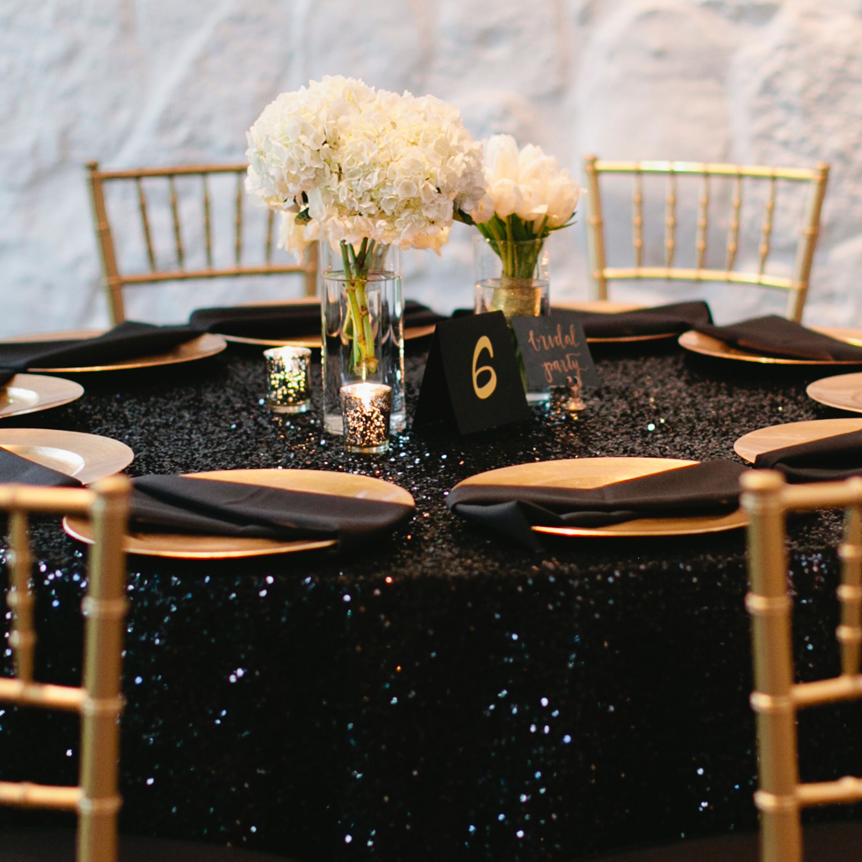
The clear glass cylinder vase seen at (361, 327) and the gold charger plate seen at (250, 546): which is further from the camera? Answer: the clear glass cylinder vase
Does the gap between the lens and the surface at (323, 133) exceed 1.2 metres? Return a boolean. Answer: true
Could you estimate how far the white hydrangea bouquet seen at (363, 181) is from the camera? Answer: 2.3 metres
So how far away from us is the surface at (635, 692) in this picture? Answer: 2.1 metres
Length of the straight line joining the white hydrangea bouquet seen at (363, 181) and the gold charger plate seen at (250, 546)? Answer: 0.4 metres
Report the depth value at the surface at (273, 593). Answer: 2.1 metres
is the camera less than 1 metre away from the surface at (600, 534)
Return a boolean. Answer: false
